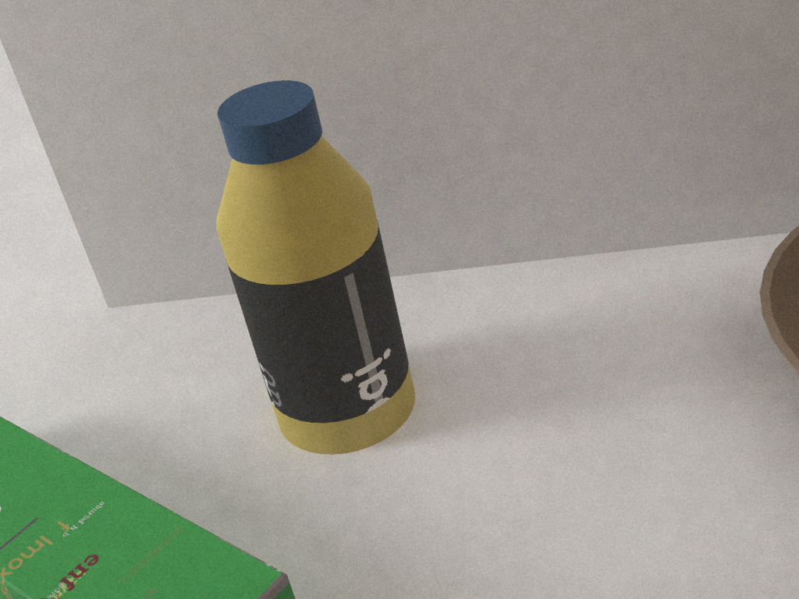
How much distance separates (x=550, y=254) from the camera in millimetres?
471

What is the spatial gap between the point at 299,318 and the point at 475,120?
0.395 feet

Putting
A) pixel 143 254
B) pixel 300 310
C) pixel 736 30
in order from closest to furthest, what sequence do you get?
pixel 300 310, pixel 736 30, pixel 143 254

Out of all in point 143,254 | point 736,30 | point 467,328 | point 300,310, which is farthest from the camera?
point 143,254

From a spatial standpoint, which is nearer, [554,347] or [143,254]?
[554,347]

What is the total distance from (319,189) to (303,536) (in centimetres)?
11.3

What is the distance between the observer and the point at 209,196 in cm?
46.4

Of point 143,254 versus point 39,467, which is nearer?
point 39,467

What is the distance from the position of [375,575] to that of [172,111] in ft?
0.653

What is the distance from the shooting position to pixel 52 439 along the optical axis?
433 millimetres

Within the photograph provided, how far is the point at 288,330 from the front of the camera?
36.8cm

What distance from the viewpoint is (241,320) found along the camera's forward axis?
1.558 feet

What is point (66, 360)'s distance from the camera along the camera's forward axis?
47.4 cm

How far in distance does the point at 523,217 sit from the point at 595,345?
67 mm

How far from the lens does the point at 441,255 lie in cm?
47.4

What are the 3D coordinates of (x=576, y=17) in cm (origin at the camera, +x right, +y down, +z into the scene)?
(6.3, -10.1, 41.0)

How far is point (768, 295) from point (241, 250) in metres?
0.169

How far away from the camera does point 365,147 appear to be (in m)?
0.446

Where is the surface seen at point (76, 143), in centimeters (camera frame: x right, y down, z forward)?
(-12.8, -6.2, 45.3)

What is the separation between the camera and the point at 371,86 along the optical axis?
16.96 inches

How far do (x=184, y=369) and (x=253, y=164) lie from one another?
13.4 centimetres

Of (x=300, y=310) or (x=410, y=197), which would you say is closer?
(x=300, y=310)

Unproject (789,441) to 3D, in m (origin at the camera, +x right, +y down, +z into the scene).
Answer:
(0.125, 0.046, 0.366)
